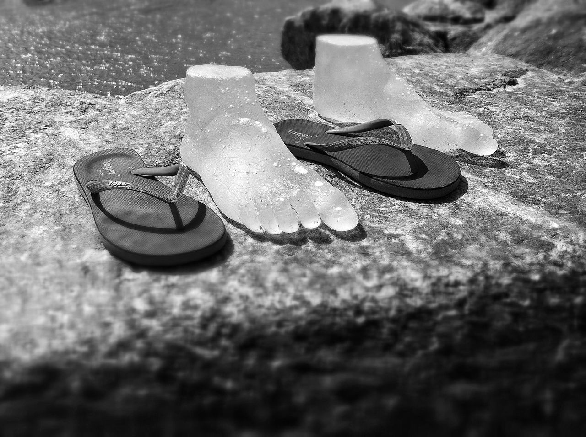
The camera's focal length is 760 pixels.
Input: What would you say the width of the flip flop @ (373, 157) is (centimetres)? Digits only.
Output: 8.4
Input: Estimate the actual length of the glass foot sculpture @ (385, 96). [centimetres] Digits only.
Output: 27.1
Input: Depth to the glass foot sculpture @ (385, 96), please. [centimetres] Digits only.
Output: 103.2
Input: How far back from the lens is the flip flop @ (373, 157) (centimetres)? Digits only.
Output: 92.1
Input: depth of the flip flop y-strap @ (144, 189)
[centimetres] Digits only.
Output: 80.1
